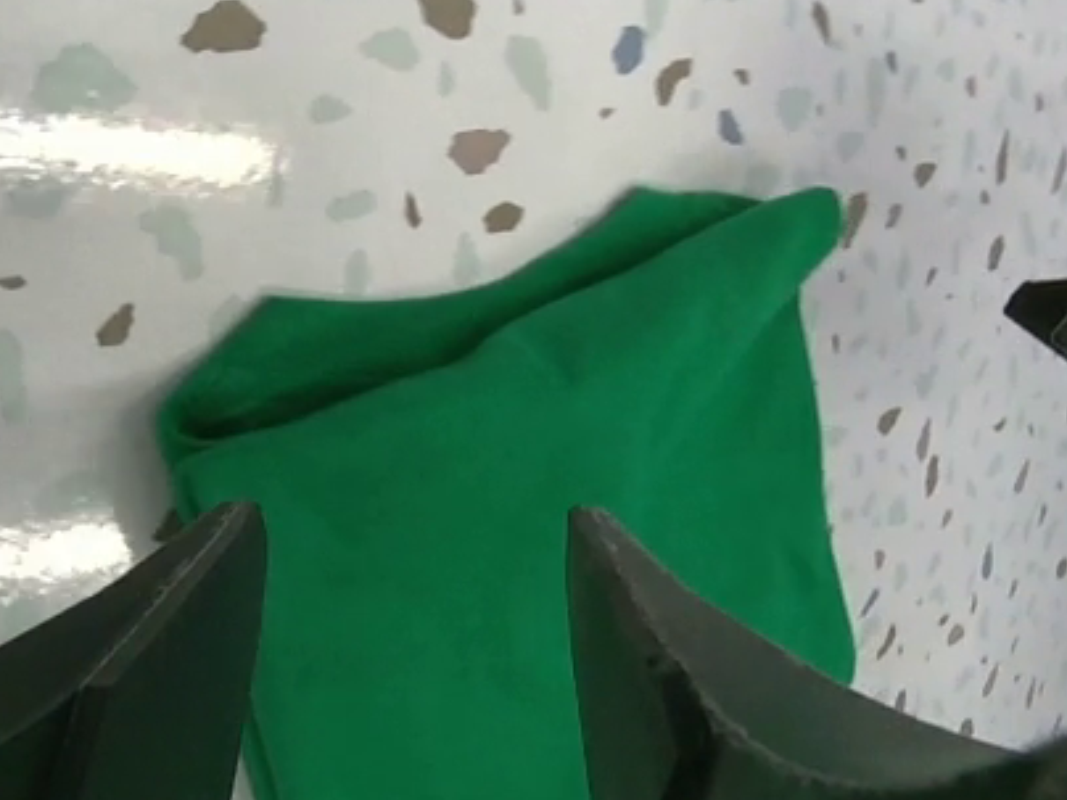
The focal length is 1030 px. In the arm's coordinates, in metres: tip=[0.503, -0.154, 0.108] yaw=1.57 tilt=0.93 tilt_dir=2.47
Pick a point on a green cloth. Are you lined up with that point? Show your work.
Green cloth: at (413, 442)
Spot straight below the gripper: (144, 409)
Offset right in the image: about 0.055 m
Offset up in the image: about -0.011 m
Image right, in the arm's axes = (cos(yaw), sin(yaw)) = (cos(1.57), sin(1.57)) = (0.001, 1.000)
Image up, in the arm's axes = (-sin(yaw), cos(yaw)) = (-1.000, 0.001)
Move = offset right * image right + offset up * image up = 0.055 * (0.001, 1.000) + (-0.011) * (-1.000, 0.001) = (0.011, 0.055) m
New position = tip + move = (0.503, -0.154) + (0.011, 0.055) = (0.514, -0.099) m
Distance to move = sqrt(0.011^2 + 0.055^2) = 0.056 m
Lined up (within 0.02 m)? 0.056 >= 0.02, so no
